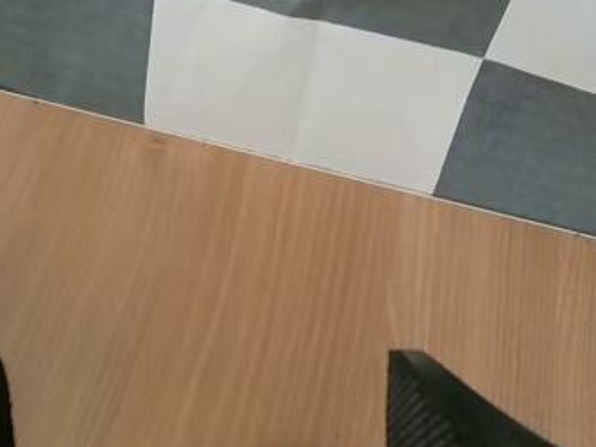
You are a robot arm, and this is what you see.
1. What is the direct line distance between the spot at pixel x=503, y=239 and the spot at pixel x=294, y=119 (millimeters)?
123
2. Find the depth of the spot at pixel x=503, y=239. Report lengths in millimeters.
354
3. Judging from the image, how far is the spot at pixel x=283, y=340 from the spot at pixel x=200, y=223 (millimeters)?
71
